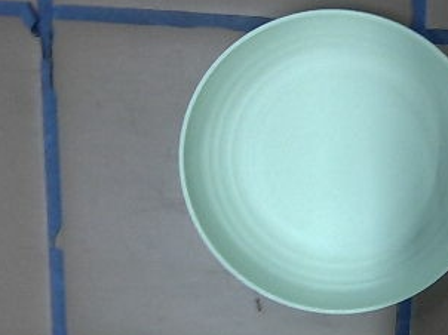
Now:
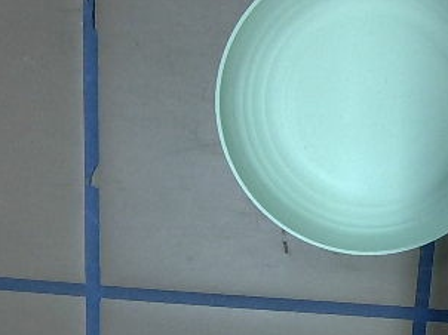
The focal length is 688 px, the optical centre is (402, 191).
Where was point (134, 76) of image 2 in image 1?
[96, 136]
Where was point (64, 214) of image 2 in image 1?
[28, 278]
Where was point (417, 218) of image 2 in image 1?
[391, 274]
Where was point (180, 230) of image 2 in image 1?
[148, 291]
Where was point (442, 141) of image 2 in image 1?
[415, 195]
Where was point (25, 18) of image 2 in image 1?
out of view
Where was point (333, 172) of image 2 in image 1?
[303, 229]
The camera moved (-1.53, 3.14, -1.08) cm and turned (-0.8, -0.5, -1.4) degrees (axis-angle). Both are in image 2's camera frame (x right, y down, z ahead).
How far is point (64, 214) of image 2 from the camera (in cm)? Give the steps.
Same point in image 1: (28, 278)
Lens distortion: small
With the camera's turn undone = (28, 278) rotated by (0.8, 0.5, 1.4) degrees = (34, 259)
Shift in y = 259 - 214 = 45 px
Pixels from centre = 259 - 191 = 68 px
Depth = (focal length × move down - pixels from centre × move ahead) / shift = (688 × 3.14 - 68 × (-1.08)) / 45 = (2160.32 - (-73.44)) / 45 = 2233.76 / 45 = 49.6 cm
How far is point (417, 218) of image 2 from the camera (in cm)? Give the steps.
Same point in image 1: (391, 274)
Lens distortion: small
With the camera's turn undone = (391, 274) rotated by (0.8, 0.5, 1.4) degrees = (395, 264)
Shift in y = 264 - 218 = 46 px
Pixels from centre = 264 - 191 = 73 px
Depth = (focal length × move down - pixels from centre × move ahead) / shift = (688 × 3.14 - 73 × (-1.08)) / 46 = (2160.32 - (-78.84)) / 46 = 2239.16 / 46 = 48.7 cm
